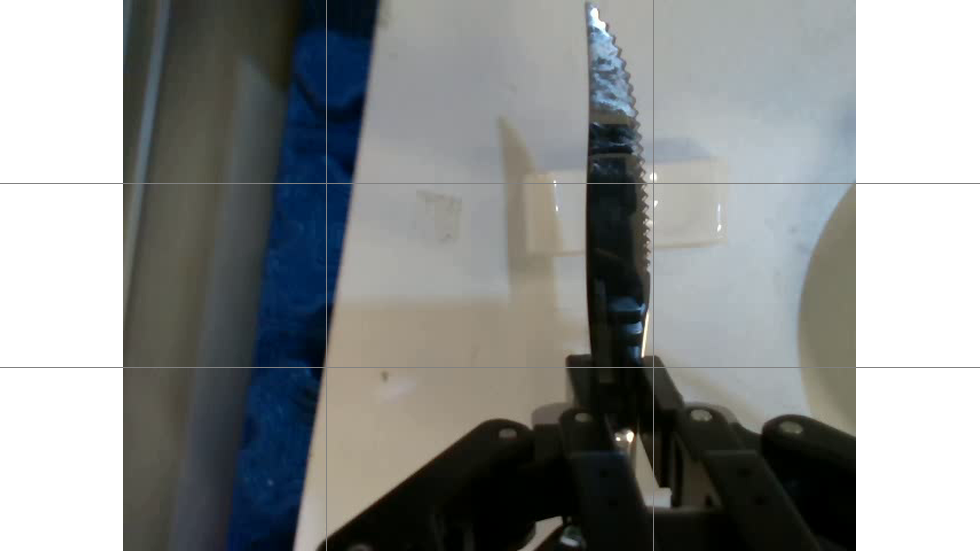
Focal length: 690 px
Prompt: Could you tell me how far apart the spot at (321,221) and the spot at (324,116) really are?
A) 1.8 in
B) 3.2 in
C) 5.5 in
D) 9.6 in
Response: B)

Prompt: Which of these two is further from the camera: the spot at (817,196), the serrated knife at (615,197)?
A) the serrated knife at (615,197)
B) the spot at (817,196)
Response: B)

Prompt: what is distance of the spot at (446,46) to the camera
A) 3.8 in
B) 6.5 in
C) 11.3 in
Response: C)

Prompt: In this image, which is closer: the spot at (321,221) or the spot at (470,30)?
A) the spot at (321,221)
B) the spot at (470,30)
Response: B)

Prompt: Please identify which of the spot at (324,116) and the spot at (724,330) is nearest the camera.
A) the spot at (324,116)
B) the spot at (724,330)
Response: B)

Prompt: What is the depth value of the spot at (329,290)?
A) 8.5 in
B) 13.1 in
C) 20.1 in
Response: C)

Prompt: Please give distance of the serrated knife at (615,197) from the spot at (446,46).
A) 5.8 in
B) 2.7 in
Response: A)

